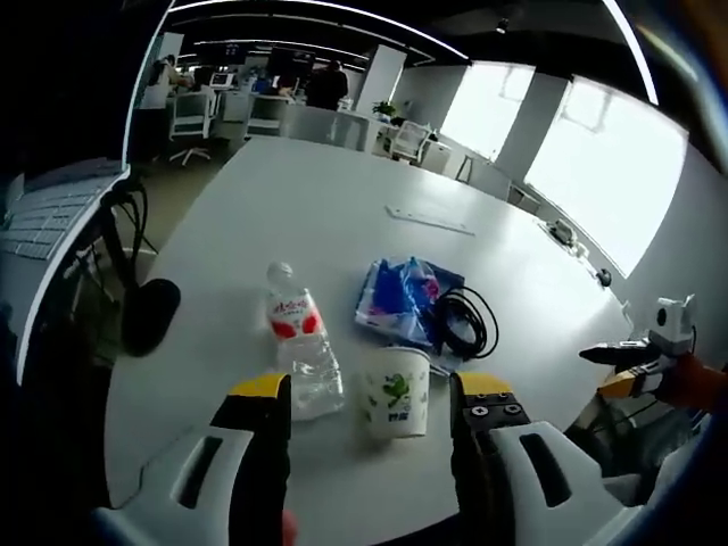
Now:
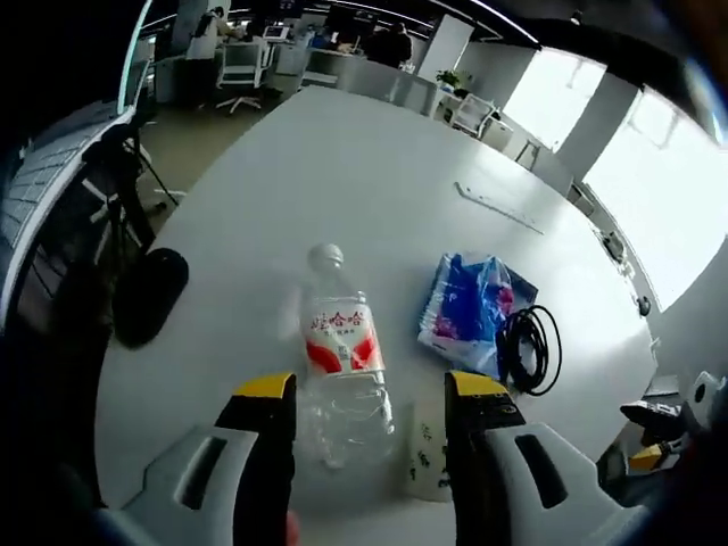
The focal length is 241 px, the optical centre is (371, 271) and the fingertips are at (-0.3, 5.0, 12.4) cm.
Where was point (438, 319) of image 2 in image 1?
[370, 306]
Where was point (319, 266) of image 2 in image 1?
[275, 279]
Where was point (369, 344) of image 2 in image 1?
[317, 328]
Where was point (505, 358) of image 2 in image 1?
[436, 331]
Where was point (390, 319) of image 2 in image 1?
[333, 310]
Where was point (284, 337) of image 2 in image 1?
[258, 335]
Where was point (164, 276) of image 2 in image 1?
[161, 299]
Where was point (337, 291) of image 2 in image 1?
[290, 291]
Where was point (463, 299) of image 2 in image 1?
[390, 290]
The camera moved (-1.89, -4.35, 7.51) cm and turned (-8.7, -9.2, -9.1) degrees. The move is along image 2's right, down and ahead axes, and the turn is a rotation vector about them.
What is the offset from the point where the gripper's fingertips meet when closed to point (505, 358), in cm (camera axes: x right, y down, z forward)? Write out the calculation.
Same point in image 1: (436, 331)
Lens distortion: too large to triangulate
Estimated depth ≈ 21.5 cm
Right of the camera ≈ 14.3 cm
Down from the camera ≈ 9.3 cm
From the fingertips = (right, down, depth) − fingertips = (14.3, 9.3, 21.5) − (-0.3, 5.0, 12.4) = (14.6, 4.3, 9.1) cm
If I closed now, would that point be between the fingertips? no
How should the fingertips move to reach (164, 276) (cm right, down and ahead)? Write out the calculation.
Same point in image 1: (161, 299)
Lens distortion: too large to triangulate
Estimated depth ≈ 15.4 cm
Right of the camera ≈ -18.3 cm
Down from the camera ≈ 0.5 cm
From the fingertips = (right, down, depth) − fingertips = (-18.3, 0.5, 15.4) − (-0.3, 5.0, 12.4) = (-18.0, -4.5, 3.0) cm
If I closed now, would that point be between the fingertips? no
